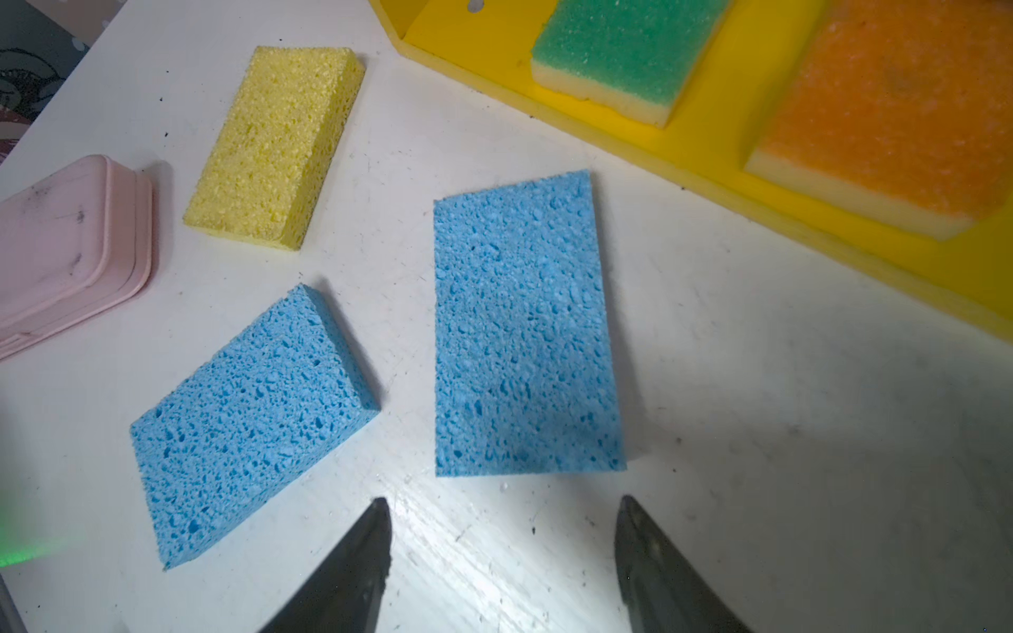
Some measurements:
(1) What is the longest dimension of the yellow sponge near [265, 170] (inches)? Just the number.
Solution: 4.8
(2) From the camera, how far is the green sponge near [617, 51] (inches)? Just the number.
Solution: 6.0
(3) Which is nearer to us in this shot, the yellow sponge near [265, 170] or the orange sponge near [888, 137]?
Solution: orange sponge
